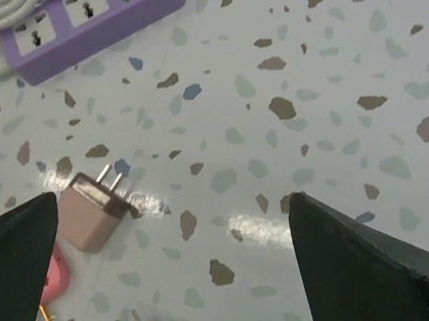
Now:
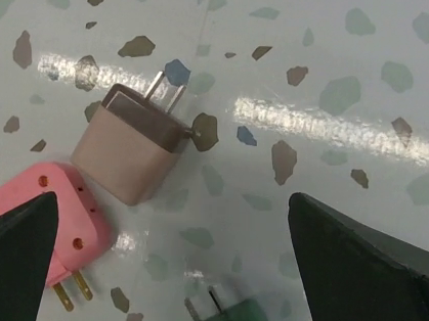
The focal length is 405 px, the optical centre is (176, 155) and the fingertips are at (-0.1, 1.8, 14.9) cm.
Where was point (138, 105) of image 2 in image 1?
[91, 185]
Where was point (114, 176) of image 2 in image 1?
[74, 231]
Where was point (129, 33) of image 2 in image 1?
[93, 142]
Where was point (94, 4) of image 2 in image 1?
[72, 125]
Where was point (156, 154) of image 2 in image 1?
[103, 218]
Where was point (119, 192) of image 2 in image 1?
[77, 242]
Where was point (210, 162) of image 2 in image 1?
[140, 226]
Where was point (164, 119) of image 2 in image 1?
[106, 193]
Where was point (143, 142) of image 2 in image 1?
[95, 209]
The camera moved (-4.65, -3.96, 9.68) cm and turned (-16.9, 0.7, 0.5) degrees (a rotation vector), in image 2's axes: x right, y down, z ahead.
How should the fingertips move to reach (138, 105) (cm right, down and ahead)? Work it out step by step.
In image 1: (91, 185)
Lens distortion: small
Corrected for the turn = (91, 185) rotated by (16.9, -0.7, -0.5) degrees = (84, 65)
Parallax in x = 84 − 138 = -54 px
Pixels from centre = 84 − 176 = -92 px
Depth = (focal length × move right − pixels from centre × move ahead) / parallax = (405 × (-4.65) − (-92) × 9.68) / (-54) = (-1883.25 − (-890.56)) / (-54) = -992.69 / (-54) = 18.4 cm
Right of the camera = (x − centre x) × depth / focal length = (138 − 176) × 18.4 / 405 = -1.7 cm
Down from the camera = (y − centre y) × depth / focal length = (105 − 155) × 18.4 / 405 = -2.3 cm
Offset = (right, down, depth) − fingertips = (-1.7, -2.3, 18.4) − (-0.1, 1.8, 14.9) = (-1.6, -4.1, 3.5) cm
Between the fingers? no
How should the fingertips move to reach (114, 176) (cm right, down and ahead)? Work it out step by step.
In image 1: (74, 231)
Lens distortion: small
Corrected for the turn = (74, 231) rotated by (16.9, -0.7, -0.5) degrees = (70, 111)
Parallax in y = 111 − 176 = -65 px
Pixels from centre = 111 − 155 = -44 px
Depth = (focal length × move down − pixels from centre × move ahead) / parallax = (405 × (-3.96) − (-44) × 9.68) / (-65) = (-1603.8 − (-425.92)) / (-65) = -1177.88 / (-65) = 18.1 cm
Right of the camera = (x − centre x) × depth / focal length = (114 − 176) × 18.1 / 405 = -2.8 cm
Down from the camera = (y − centre y) × depth / focal length = (176 − 155) × 18.1 / 405 = 0.9 cm
Offset = (right, down, depth) − fingertips = (-2.8, 0.9, 18.1) − (-0.1, 1.8, 14.9) = (-2.7, -0.9, 3.2) cm
Between the fingers? no
